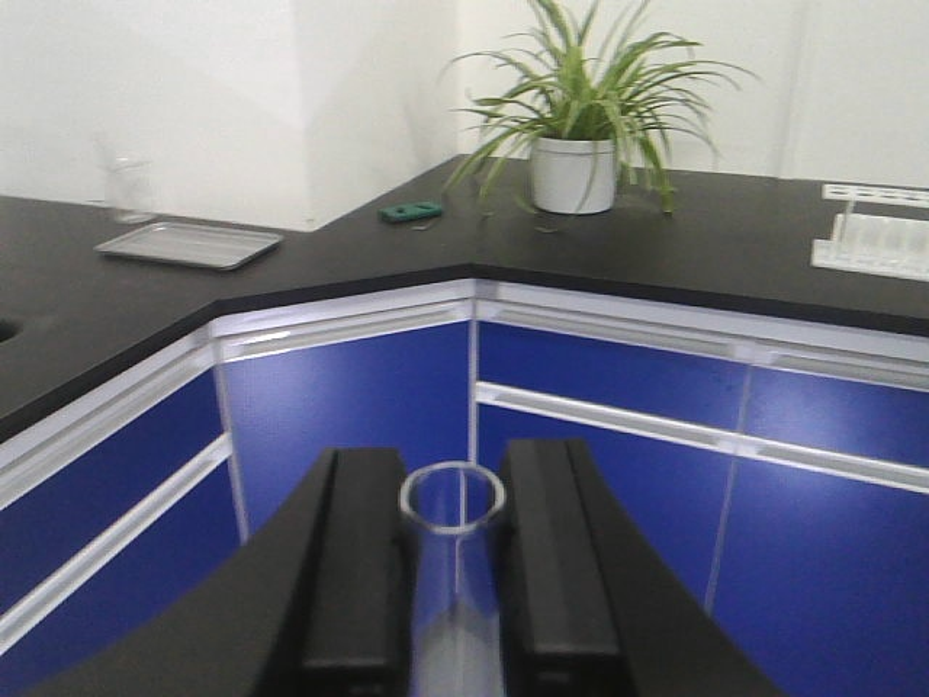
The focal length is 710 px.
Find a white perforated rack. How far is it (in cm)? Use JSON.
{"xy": [881, 246], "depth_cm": 101.0}
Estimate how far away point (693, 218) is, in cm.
124.4
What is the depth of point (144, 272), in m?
1.025
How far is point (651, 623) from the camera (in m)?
0.075
